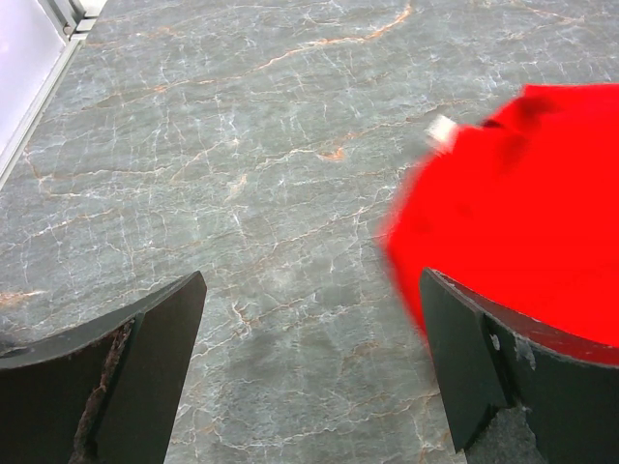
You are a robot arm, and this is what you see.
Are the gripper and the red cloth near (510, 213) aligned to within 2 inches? nope
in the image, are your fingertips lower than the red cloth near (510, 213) Yep.
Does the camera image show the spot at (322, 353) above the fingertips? Nope.
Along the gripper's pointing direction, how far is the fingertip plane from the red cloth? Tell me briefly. Roughly 3.5 inches ahead of the tips.
